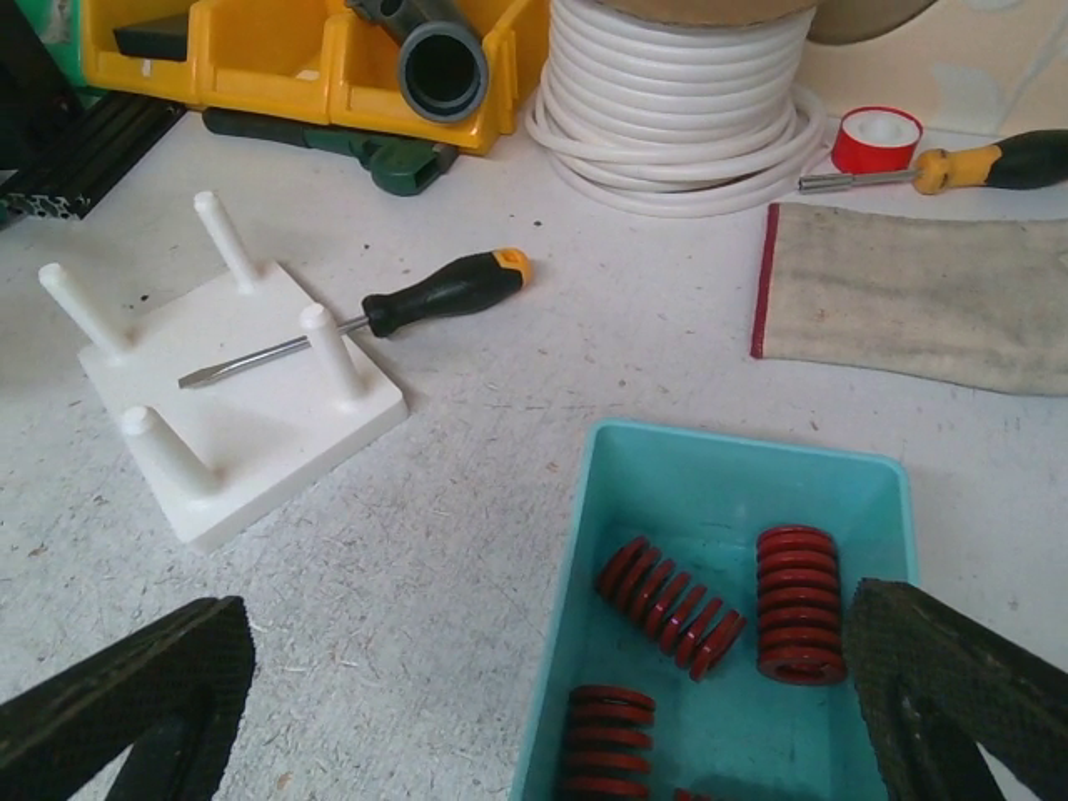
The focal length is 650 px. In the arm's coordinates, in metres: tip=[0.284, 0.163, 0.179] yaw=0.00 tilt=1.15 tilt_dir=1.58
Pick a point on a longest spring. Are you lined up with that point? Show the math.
Longest spring: pixel (606, 743)
Spot straight below the gripper: (556, 771)
Offset right in the image ~ 0.016 m
Offset up in the image ~ 0.012 m
Image right, in the arm's axes = (cos(yaw), sin(yaw)) = (cos(0.00), sin(0.00)) = (1.000, 0.000)
Image up, in the arm's axes = (-sin(yaw), cos(yaw)) = (0.000, 1.000)
Move = offset right * image right + offset up * image up = 0.016 * (1.000, 0.000) + 0.012 * (0.000, 1.000) = (0.016, 0.012) m
Target = tip + move = (0.284, 0.163) + (0.016, 0.012) = (0.300, 0.175) m
Distance to move = sqrt(0.016**2 + 0.012**2) = 0.02000 m
Lined up (within 0.02 m)? 0.02000 >= 0.02, so no
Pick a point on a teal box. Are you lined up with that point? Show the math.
Teal box: pixel (740, 735)
Spot straight below the gripper: (556, 771)
Offset right in the image ~ 0.065 m
Offset up in the image ~ 0.018 m
Image right, in the arm's axes = (cos(yaw), sin(yaw)) = (cos(0.00), sin(0.00)) = (1.000, 0.000)
Image up, in the arm's axes = (-sin(yaw), cos(yaw)) = (0.000, 1.000)
Move = offset right * image right + offset up * image up = 0.065 * (1.000, 0.000) + 0.018 * (0.000, 1.000) = (0.065, 0.018) m
Target = tip + move = (0.284, 0.163) + (0.065, 0.018) = (0.349, 0.181) m
Distance to move = sqrt(0.065**2 + 0.018**2) = 0.067 m
Lined up (within 0.02 m)? 0.067 >= 0.02, so no
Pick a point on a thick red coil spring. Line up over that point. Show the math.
Thick red coil spring: pixel (636, 583)
Spot straight below the gripper: (556, 771)
Offset right in the image ~ 0.031 m
Offset up in the image ~ 0.065 m
Image right, in the arm's axes = (cos(yaw), sin(yaw)) = (cos(0.00), sin(0.00)) = (1.000, 0.000)
Image up, in the arm's axes = (-sin(yaw), cos(yaw)) = (0.000, 1.000)
Move = offset right * image right + offset up * image up = 0.031 * (1.000, 0.000) + 0.065 * (0.000, 1.000) = (0.031, 0.065) m
Target = tip + move = (0.284, 0.163) + (0.031, 0.065) = (0.315, 0.228) m
Distance to move = sqrt(0.031**2 + 0.065**2) = 0.072 m
Already lined up (within 0.02 m)? 0.072 >= 0.02, so no
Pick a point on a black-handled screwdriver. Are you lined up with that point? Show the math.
Black-handled screwdriver: pixel (476, 282)
Spot straight below the gripper: (556, 771)
Offset right in the image ~ -0.039 m
Offset up in the image ~ 0.235 m
Image right, in the arm's axes = (cos(yaw), sin(yaw)) = (cos(0.00), sin(0.00)) = (1.000, 0.000)
Image up, in the arm's axes = (-sin(yaw), cos(yaw)) = (0.000, 1.000)
Move = offset right * image right + offset up * image up = -0.039 * (1.000, 0.000) + 0.235 * (0.000, 1.000) = (-0.039, 0.235) m
Target = tip + move = (0.284, 0.163) + (-0.039, 0.235) = (0.245, 0.398) m
Distance to move = sqrt((-0.039)**2 + 0.235**2) = 0.238 m
Lined up (within 0.02 m)? 0.238 >= 0.02, so no
